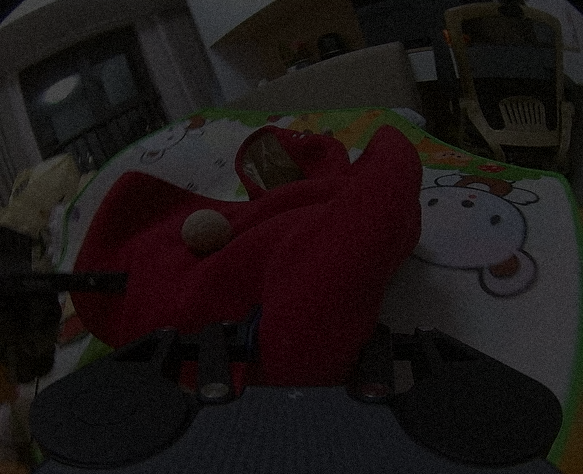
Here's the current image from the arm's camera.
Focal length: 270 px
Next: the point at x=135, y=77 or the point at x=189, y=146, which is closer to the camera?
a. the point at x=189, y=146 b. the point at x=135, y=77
a. the point at x=189, y=146
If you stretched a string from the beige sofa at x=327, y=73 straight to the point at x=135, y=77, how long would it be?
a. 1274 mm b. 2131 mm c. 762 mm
b. 2131 mm
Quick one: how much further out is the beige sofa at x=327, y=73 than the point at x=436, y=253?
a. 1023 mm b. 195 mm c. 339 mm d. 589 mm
a. 1023 mm
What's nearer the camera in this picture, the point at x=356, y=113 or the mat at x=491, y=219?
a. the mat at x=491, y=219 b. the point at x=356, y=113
a. the mat at x=491, y=219
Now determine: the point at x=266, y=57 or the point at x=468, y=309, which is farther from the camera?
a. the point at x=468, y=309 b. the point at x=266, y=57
b. the point at x=266, y=57
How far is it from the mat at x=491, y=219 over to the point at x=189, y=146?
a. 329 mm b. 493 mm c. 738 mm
c. 738 mm
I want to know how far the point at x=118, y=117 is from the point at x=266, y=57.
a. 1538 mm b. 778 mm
a. 1538 mm
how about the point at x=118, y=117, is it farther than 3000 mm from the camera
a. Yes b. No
b. No
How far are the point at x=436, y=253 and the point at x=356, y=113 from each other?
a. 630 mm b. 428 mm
a. 630 mm
